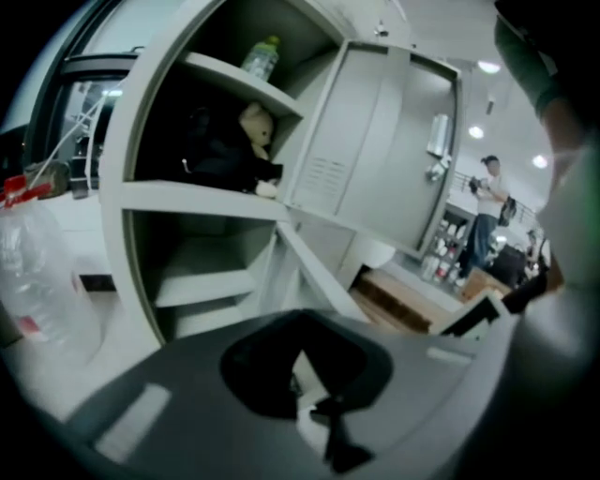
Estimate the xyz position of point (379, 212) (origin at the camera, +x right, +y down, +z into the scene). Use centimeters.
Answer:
(12.3, -4.5, 20.4)

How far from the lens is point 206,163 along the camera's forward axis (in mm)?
193

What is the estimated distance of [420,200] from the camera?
0.17 m

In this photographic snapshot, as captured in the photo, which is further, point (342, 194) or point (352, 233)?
point (352, 233)

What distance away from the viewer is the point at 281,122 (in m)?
0.29

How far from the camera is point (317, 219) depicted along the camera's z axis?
326mm

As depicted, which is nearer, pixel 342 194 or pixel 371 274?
pixel 342 194

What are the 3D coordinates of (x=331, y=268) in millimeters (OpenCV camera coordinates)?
(111, 102, 509)

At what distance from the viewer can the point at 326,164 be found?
225 millimetres

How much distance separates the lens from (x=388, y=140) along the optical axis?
6.80 inches

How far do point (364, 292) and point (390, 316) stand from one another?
222mm

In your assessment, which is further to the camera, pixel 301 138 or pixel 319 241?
pixel 319 241

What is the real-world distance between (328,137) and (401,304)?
0.93 meters

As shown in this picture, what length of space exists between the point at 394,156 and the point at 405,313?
917 mm

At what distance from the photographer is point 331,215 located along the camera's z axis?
23.3 cm

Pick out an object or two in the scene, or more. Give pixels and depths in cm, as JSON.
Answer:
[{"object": "teddy bear", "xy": [255, 127], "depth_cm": 25.7}]

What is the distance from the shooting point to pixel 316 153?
228 mm

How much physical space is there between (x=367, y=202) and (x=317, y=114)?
0.18 meters
